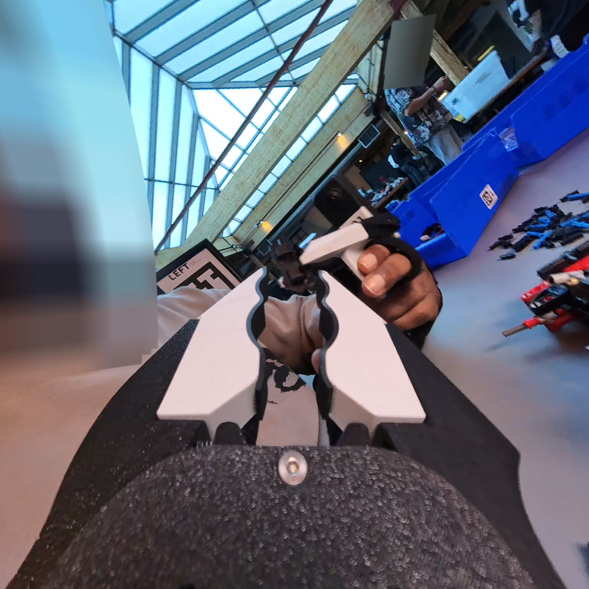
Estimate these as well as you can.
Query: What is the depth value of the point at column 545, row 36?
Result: 6 ft
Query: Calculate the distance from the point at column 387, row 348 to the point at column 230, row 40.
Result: 22 ft
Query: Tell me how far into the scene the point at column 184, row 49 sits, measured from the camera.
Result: 14 ft
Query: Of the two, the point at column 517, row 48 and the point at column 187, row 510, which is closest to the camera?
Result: the point at column 187, row 510
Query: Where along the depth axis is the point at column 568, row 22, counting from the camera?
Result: 6 ft
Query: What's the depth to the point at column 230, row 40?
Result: 15 ft
